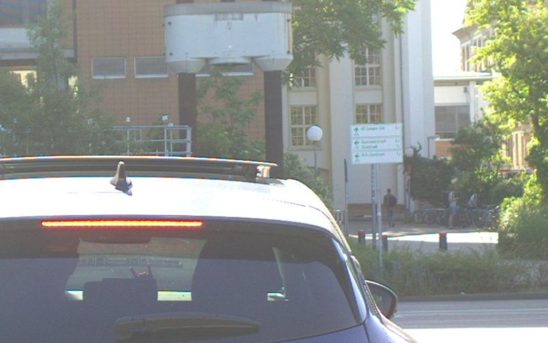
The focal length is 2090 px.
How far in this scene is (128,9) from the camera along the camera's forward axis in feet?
261

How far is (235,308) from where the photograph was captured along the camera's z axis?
492cm

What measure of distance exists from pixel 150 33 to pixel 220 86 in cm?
1278

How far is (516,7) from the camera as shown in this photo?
79300 mm

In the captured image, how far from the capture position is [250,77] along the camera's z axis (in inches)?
2631

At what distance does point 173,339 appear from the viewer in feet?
16.2

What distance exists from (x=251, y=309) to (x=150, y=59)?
7490 cm

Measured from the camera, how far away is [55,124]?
41049 mm

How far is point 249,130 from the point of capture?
67.7 meters

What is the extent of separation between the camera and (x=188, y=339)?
16.2 feet

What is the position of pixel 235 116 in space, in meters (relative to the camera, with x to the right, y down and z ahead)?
(-1.23, -1.73, 66.81)

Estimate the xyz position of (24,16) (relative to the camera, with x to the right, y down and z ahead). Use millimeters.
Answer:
(-9514, -5887, 79396)

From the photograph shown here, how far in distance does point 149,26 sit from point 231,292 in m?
75.0

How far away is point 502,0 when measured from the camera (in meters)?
78.6

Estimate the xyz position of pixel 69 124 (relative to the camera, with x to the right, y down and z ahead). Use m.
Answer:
(-4.06, -0.92, 41.24)
